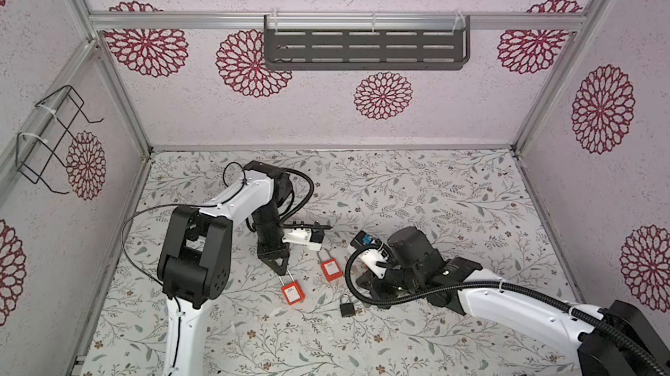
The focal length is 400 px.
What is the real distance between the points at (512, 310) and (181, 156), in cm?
99.7
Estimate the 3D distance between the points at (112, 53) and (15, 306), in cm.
63.0
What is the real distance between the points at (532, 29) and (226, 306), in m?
1.008
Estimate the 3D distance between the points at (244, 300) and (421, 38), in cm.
75.2
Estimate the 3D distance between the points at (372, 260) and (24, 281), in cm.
67.7
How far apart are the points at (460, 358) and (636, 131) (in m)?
0.615
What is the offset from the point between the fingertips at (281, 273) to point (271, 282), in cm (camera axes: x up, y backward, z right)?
-3.0, -3.2, -2.6
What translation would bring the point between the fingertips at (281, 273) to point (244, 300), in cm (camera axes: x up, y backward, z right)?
-6.5, -0.7, -8.7
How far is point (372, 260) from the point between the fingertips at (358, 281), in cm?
11.5
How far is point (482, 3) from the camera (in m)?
0.935
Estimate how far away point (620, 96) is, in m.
0.880
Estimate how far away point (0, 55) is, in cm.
69.6
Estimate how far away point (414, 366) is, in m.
0.836
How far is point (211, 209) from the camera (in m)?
0.614
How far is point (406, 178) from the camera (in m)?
1.169
